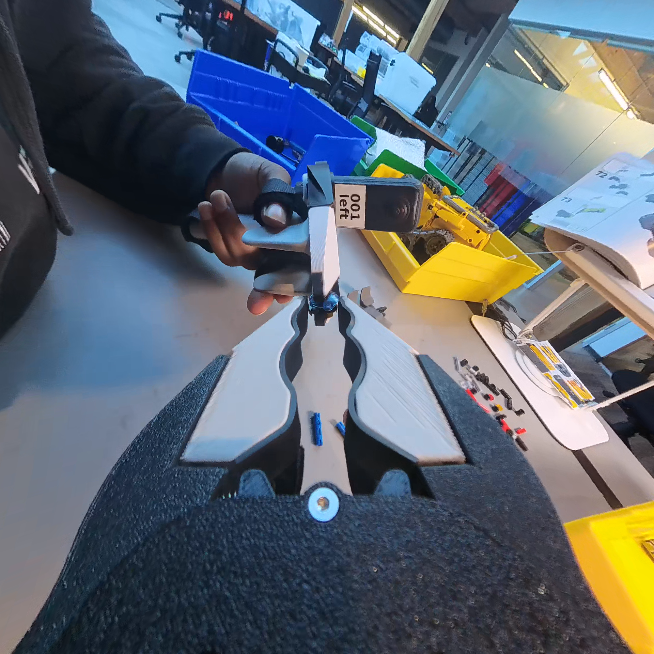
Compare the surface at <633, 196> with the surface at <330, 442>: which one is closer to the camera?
the surface at <330, 442>
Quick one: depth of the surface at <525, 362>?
43.4 centimetres
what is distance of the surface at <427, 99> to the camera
497.7 centimetres
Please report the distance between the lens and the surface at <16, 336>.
16.1 centimetres
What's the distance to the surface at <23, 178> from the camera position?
14.5 centimetres
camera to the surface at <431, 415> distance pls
7.4 centimetres
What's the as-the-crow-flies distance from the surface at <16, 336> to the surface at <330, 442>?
20.8 centimetres
